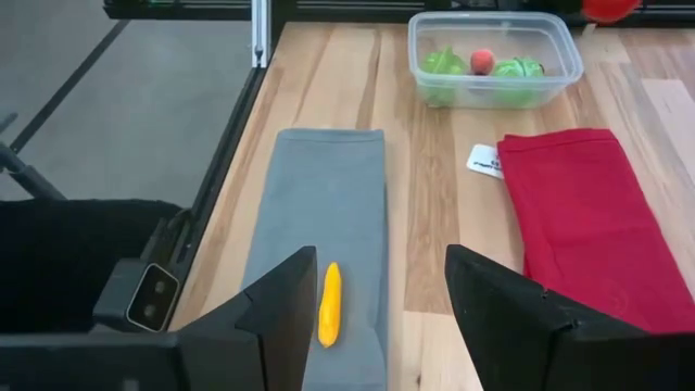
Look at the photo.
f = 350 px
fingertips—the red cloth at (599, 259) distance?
The red cloth at (599, 259) sits 261 millimetres from the gripper's fingertips.
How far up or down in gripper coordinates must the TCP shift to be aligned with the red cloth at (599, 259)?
The TCP, moving up or down in the gripper's frame to center on the red cloth at (599, 259), needs to go 91 millimetres down.
